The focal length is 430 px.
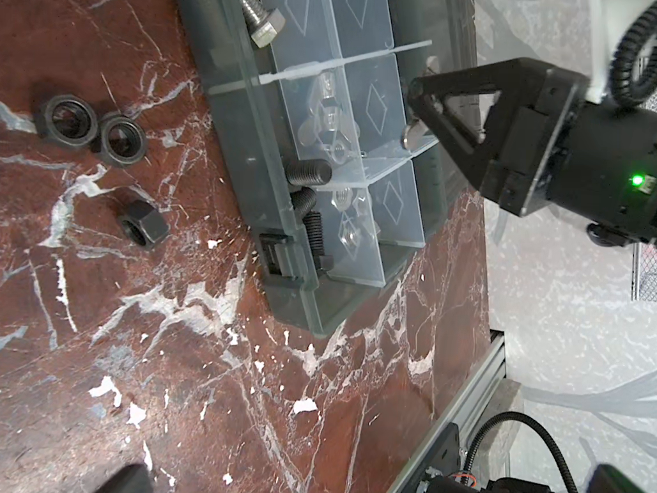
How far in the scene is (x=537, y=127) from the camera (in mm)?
194

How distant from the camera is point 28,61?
195 millimetres

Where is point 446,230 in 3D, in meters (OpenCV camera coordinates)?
(0.146, -0.018, 0.514)

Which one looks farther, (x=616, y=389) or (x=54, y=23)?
(x=616, y=389)

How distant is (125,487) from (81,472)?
16.0cm

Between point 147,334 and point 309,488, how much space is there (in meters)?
0.189

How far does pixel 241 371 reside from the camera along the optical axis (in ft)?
0.945

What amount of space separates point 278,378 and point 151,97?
7.38 inches

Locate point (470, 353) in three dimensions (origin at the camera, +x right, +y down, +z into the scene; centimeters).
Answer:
(20.4, 14.3, 59.4)

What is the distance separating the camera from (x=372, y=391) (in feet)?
1.338

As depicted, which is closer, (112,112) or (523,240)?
(112,112)

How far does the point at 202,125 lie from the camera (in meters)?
0.258

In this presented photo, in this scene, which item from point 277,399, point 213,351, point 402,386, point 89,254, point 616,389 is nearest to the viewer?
point 89,254

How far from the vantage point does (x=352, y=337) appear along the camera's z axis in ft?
1.244

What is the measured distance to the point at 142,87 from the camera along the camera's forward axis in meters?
0.231

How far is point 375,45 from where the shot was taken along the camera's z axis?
0.305 metres

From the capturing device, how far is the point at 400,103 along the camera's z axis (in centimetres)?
31.1

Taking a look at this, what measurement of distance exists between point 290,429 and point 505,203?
222 mm

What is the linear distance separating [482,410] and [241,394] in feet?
1.536

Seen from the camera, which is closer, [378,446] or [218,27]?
[218,27]

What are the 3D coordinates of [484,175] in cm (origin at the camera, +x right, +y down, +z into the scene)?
(8.3, -3.5, 21.9)

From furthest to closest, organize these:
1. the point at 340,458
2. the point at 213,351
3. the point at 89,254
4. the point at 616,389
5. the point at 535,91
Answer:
the point at 616,389, the point at 340,458, the point at 213,351, the point at 89,254, the point at 535,91

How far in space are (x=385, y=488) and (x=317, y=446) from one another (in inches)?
5.27
